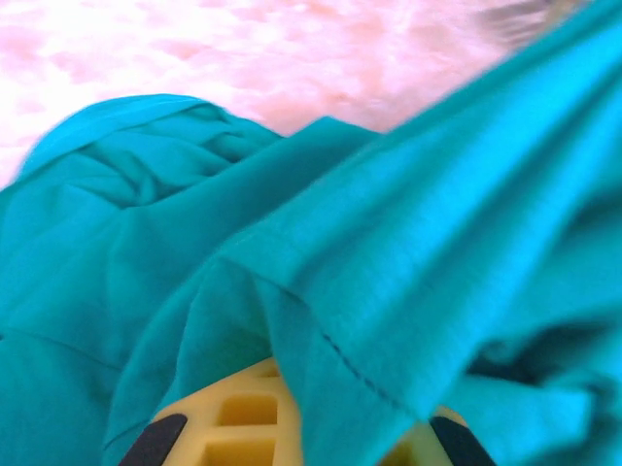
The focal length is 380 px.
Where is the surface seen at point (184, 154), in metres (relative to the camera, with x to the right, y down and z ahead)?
(-0.081, -0.055, 0.256)

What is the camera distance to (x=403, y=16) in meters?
0.433

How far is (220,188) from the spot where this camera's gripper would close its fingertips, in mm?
151

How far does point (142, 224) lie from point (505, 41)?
0.466 meters

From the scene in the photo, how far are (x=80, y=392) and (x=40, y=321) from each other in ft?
0.135

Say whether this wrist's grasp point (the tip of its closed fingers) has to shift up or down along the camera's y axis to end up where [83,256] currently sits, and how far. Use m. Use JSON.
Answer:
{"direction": "up", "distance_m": 0.023}

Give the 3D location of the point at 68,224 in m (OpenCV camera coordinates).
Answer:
(-0.133, -0.007, 0.214)

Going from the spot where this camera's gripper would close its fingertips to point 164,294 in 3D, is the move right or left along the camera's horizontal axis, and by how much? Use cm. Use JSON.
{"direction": "left", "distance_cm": 7.4}

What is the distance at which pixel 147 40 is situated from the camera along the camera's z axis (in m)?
0.335

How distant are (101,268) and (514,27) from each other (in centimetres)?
53.3

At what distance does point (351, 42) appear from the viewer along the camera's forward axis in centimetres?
39.0

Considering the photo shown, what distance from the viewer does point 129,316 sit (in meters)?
0.195

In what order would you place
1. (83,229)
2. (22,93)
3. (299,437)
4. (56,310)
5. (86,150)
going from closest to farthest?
(299,437) < (56,310) < (83,229) < (86,150) < (22,93)

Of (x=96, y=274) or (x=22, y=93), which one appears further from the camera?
(x=22, y=93)

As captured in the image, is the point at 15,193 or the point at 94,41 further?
the point at 94,41

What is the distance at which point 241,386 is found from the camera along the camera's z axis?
7.4 centimetres

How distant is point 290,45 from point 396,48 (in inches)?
4.56

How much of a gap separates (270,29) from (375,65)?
0.110m

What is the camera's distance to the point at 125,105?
0.271m

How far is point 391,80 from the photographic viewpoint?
0.375m

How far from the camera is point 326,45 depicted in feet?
1.245

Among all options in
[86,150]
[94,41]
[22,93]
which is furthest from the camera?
[94,41]

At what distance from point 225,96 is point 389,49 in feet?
0.621

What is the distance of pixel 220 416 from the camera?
0.067m

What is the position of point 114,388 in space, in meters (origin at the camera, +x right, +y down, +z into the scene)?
(-0.093, 0.075, 0.185)

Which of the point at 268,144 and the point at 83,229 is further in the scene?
the point at 268,144

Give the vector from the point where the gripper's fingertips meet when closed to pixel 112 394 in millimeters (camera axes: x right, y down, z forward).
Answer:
(-95, 43, 91)
